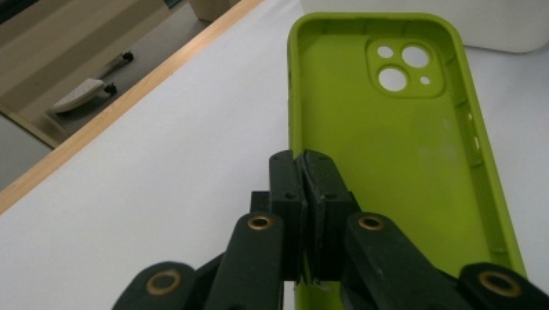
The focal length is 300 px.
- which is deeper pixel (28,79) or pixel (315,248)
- Of pixel (28,79) and pixel (315,248), the more remote from the camera is pixel (28,79).
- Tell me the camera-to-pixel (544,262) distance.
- From where the picture was taken, pixel (544,262) is about 17.0 cm away.
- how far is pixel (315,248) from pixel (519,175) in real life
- In the real scene, pixel (519,175) and pixel (315,248) are separated by 19.8 cm, point to point.
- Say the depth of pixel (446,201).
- The camera is separated from pixel (446,201) by 9.8 cm.
